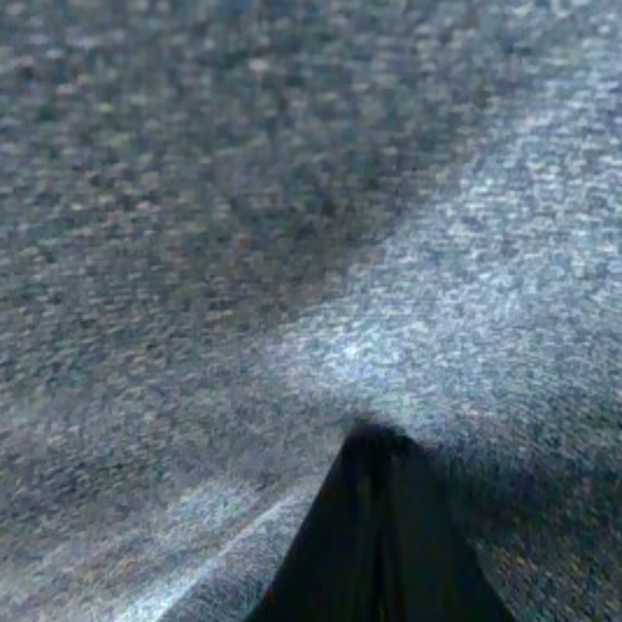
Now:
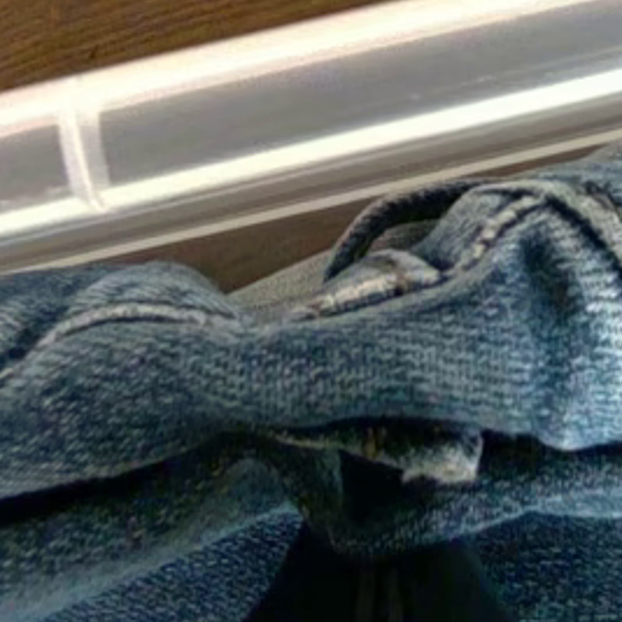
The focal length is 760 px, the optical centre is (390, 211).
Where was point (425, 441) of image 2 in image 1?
moved
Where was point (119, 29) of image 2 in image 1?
out of view
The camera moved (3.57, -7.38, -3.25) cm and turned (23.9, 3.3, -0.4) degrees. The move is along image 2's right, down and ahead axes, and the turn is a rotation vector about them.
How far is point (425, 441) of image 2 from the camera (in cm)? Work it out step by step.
Same point in image 1: it moved, so can't triangulate
Estimated depth ≈ 7.9 cm
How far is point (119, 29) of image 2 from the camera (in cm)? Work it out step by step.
Same point in image 1: out of view, so can't triangulate
Estimated depth ≈ 18.1 cm
